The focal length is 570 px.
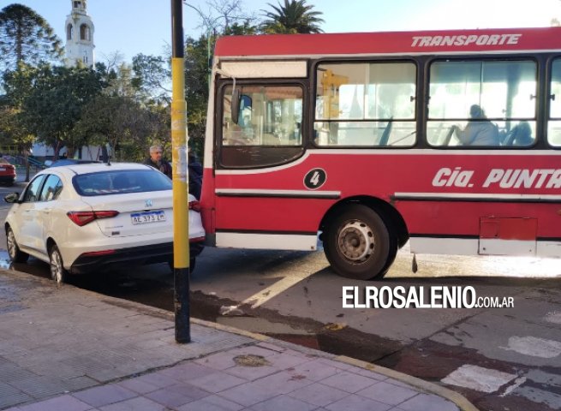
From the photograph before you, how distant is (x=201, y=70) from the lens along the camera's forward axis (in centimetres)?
2948

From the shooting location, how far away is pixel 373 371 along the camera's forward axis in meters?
4.53

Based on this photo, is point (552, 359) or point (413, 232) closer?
point (552, 359)

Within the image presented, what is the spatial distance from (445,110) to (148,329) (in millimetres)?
4626

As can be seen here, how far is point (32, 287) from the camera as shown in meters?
7.54

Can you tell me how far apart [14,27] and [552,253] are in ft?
207

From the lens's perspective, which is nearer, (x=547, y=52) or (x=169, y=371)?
(x=169, y=371)

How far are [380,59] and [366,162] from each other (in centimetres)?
137

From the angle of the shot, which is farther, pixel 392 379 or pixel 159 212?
pixel 159 212

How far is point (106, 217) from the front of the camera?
279 inches

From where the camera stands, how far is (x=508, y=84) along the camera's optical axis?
24.0 ft

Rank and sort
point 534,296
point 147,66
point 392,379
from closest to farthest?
point 392,379
point 534,296
point 147,66

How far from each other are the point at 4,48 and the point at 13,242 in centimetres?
5752

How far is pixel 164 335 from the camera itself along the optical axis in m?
5.40

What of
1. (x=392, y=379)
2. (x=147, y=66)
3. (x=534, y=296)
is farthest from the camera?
(x=147, y=66)

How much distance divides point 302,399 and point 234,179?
4.39 meters

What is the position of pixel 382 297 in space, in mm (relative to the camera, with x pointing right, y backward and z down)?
(1263, -7105, 1141)

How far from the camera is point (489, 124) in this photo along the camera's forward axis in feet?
24.1

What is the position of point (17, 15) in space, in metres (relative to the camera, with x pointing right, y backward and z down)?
(-26.88, -58.62, -19.39)

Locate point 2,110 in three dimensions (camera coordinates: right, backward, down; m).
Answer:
(-22.22, -45.78, -7.55)

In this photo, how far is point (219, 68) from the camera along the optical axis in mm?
7938

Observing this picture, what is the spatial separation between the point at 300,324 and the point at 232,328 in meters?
0.90

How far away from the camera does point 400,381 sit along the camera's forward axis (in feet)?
14.2
